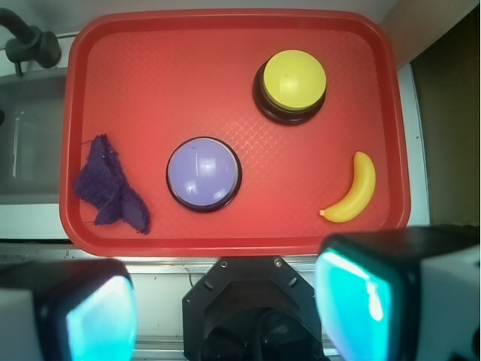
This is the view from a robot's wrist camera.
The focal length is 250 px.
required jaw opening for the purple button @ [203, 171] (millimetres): 77
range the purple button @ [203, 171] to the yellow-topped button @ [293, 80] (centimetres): 13.9
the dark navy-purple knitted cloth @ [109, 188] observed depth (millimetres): 275
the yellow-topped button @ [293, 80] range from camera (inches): 10.5
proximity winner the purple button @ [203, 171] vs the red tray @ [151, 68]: purple button
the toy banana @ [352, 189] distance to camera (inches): 11.3
